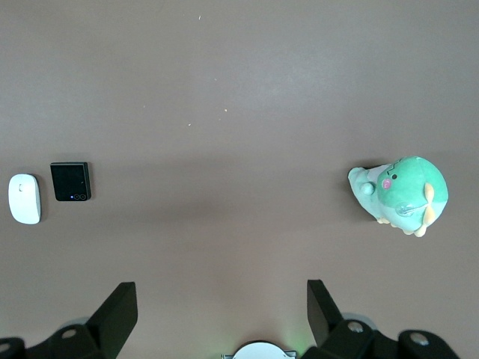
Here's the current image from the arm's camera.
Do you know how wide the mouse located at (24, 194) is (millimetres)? about 61mm
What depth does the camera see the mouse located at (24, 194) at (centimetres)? about 60.6cm
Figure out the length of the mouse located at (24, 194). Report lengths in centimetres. about 11.3cm
